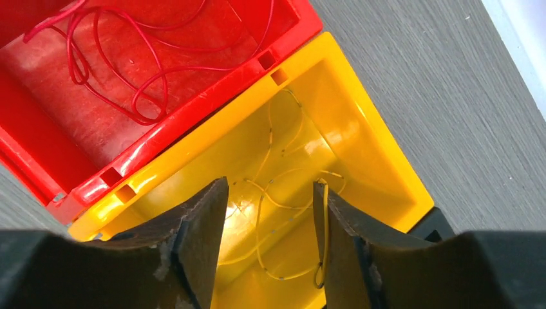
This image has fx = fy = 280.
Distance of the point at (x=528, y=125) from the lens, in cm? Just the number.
27.5

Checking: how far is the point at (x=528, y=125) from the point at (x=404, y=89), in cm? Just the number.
14.8

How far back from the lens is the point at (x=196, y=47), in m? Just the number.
0.197

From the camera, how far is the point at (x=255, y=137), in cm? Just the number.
21.4

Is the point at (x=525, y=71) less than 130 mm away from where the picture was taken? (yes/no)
no

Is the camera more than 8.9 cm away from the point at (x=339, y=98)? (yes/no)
yes

